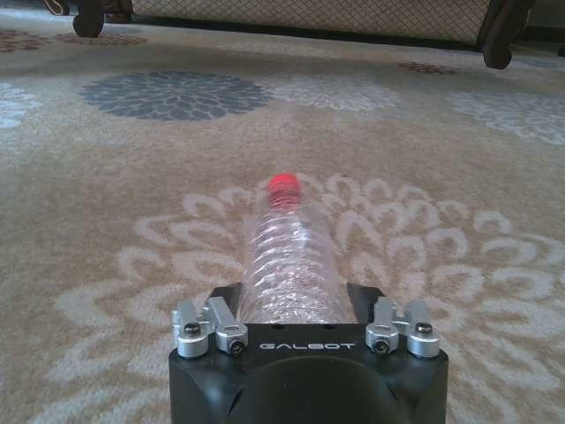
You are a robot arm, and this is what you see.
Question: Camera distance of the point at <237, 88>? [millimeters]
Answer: 757 millimeters

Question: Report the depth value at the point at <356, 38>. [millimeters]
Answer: 1693 millimeters

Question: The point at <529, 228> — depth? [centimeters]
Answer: 36.3 centimeters

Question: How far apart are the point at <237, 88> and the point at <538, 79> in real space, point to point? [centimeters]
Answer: 105.6 centimeters

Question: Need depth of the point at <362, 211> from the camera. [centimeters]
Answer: 36.7 centimeters

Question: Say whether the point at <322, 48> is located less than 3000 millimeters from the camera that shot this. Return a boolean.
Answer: True

